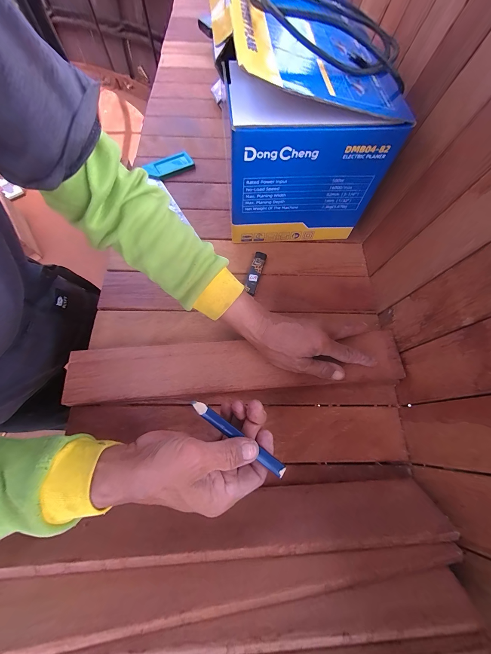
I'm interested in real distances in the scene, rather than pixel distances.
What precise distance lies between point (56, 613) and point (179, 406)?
18.5 centimetres

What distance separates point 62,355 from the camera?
1.529 feet

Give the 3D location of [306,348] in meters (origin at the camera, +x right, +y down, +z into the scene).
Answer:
(0.071, 0.025, 0.291)

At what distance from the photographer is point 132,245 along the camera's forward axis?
252 mm

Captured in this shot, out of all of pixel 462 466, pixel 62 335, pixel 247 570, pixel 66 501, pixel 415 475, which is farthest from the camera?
pixel 62 335

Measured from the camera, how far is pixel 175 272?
0.869 ft

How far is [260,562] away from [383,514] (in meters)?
0.130

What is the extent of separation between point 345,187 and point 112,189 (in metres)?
0.288

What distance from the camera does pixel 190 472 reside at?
187 mm

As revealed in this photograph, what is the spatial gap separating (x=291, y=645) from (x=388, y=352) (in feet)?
0.973

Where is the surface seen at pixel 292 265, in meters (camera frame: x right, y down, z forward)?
(0.077, -0.102, 0.414)

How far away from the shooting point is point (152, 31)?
159.8 cm

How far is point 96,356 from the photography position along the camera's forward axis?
317 mm

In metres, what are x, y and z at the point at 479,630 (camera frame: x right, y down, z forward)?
(0.179, 0.233, 0.192)

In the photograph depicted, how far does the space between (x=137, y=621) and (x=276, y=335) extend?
263mm

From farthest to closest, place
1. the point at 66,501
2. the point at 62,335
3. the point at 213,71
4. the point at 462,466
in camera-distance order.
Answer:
the point at 213,71, the point at 62,335, the point at 462,466, the point at 66,501

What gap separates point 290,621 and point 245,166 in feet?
1.422

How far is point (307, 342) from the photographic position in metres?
0.292

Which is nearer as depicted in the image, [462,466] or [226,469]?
[226,469]

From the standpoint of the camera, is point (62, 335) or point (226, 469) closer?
point (226, 469)

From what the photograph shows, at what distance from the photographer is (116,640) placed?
7.19 inches

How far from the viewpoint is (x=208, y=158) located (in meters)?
0.507

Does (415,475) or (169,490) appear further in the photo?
(415,475)
